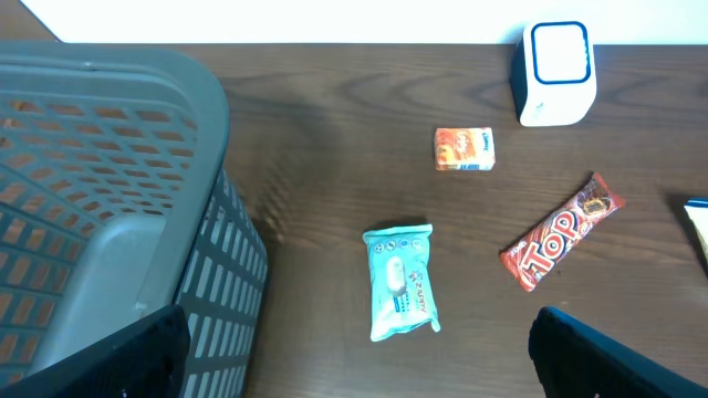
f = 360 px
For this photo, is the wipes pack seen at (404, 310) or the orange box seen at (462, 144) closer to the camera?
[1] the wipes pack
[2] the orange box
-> 1
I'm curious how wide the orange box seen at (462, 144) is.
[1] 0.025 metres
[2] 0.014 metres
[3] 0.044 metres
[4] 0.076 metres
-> 4
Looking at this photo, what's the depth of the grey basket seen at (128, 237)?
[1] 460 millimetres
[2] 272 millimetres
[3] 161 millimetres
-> 1
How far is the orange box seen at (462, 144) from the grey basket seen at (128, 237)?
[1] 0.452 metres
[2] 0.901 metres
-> 1
